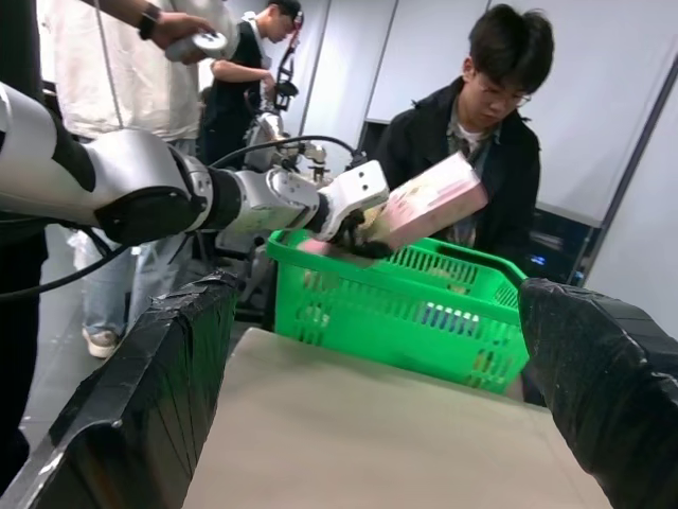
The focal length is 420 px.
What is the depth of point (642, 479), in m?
0.063
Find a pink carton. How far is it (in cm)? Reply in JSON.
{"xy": [429, 199], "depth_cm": 48.1}
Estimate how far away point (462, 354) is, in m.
0.555
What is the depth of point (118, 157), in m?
0.282
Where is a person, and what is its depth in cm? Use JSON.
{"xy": [499, 126], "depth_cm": 92.5}
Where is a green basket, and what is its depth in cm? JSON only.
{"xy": [423, 309], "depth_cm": 54.2}
